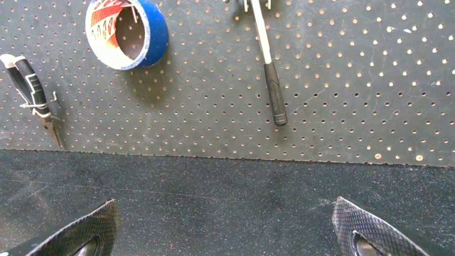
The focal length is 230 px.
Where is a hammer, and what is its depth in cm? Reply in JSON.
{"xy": [280, 116], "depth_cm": 32.8}
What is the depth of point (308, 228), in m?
0.255
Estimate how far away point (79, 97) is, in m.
0.392
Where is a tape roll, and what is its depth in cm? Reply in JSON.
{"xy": [106, 28], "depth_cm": 31.2}
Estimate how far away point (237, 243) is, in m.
0.248
